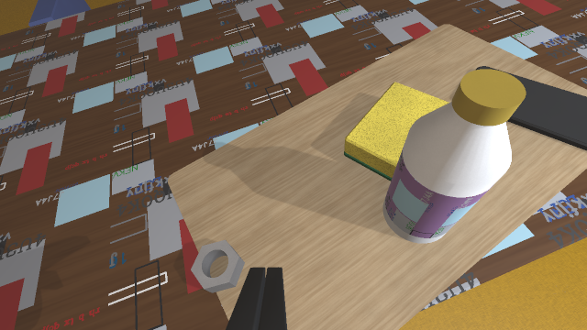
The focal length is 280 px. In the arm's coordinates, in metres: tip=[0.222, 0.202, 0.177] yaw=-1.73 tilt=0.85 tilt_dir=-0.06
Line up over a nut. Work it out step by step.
Nut: at (206, 262)
Spot straight below the gripper: (302, 315)
Error right in the image ≈ -0.087 m
Error up in the image ≈ 0.045 m
Image right, in the arm's axes = (cos(yaw), sin(yaw)) = (cos(-1.73), sin(-1.73)) = (-0.159, -0.987)
Image up, in the arm's axes = (-sin(yaw), cos(yaw)) = (0.987, -0.159)
Move = error right · image right + error up · image up = -0.087 · (-0.159, -0.987) + 0.045 · (0.987, -0.159) = (0.058, 0.079) m
Target = tip + move = (0.222, 0.202) + (0.058, 0.079) = (0.280, 0.281) m
Length of the move = √(0.058² + 0.079²) = 0.098 m
Lined up before moving (within 0.02 m)? 0.098 ≥ 0.02, so no
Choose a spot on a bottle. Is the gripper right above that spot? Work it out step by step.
Bottle: at (453, 157)
Spot straight below the gripper: (302, 315)
Error right in the image ≈ 0.102 m
Error up in the image ≈ 0.068 m
Image right, in the arm's axes = (cos(yaw), sin(yaw)) = (cos(-1.73), sin(-1.73)) = (-0.159, -0.987)
Image up, in the arm's axes = (-sin(yaw), cos(yaw)) = (0.987, -0.159)
Move = error right · image right + error up · image up = 0.102 · (-0.159, -0.987) + 0.068 · (0.987, -0.159) = (0.051, -0.111) m
Target = tip + move = (0.222, 0.202) + (0.051, -0.111) = (0.273, 0.091) m
Length of the move = √(0.051² + (-0.111)²) = 0.122 m
Lined up (within 0.02 m)? 0.122 ≥ 0.02, so no
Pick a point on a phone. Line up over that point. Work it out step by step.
Phone: at (551, 112)
Spot straight below the gripper: (302, 315)
Error right in the image ≈ 0.289 m
Error up in the image ≈ 0.193 m
Image right, in the arm's axes = (cos(yaw), sin(yaw)) = (cos(-1.73), sin(-1.73)) = (-0.159, -0.987)
Image up, in the arm's axes = (-sin(yaw), cos(yaw)) = (0.987, -0.159)
Move = error right · image right + error up · image up = 0.289 · (-0.159, -0.987) + 0.193 · (0.987, -0.159) = (0.145, -0.316) m
Target = tip + move = (0.222, 0.202) + (0.145, -0.316) = (0.367, -0.114) m
Length of the move = √(0.145² + (-0.316)²) = 0.348 m
Lined up before moving (within 0.02 m)? 0.348 ≥ 0.02, so no
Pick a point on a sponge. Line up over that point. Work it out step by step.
Sponge: at (388, 128)
Spot straight below the gripper: (302, 315)
Error right in the image ≈ 0.101 m
Error up in the image ≈ 0.170 m
Image right, in the arm's axes = (cos(yaw), sin(yaw)) = (cos(-1.73), sin(-1.73)) = (-0.159, -0.987)
Image up, in the arm's axes = (-sin(yaw), cos(yaw)) = (0.987, -0.159)
Move = error right · image right + error up · image up = 0.101 · (-0.159, -0.987) + 0.170 · (0.987, -0.159) = (0.152, -0.127) m
Target = tip + move = (0.222, 0.202) + (0.152, -0.127) = (0.374, 0.075) m
Length of the move = √(0.152² + (-0.127)²) = 0.198 m
Lined up before moving (within 0.02 m)? 0.198 ≥ 0.02, so no
